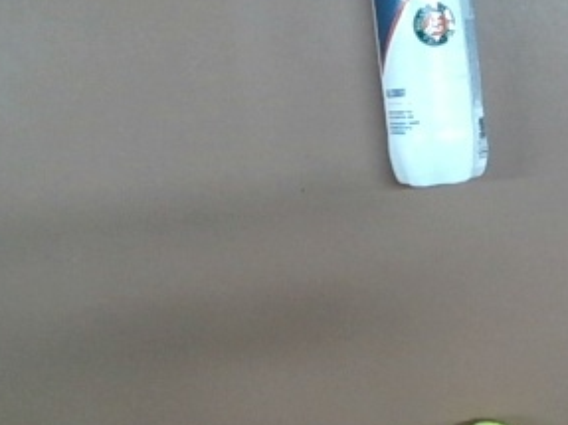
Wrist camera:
camera depth of the point at column 436, row 259	63 cm
range to the point at column 505, row 60	59 cm
range the point at column 473, row 408 to the point at column 436, row 259	14 cm
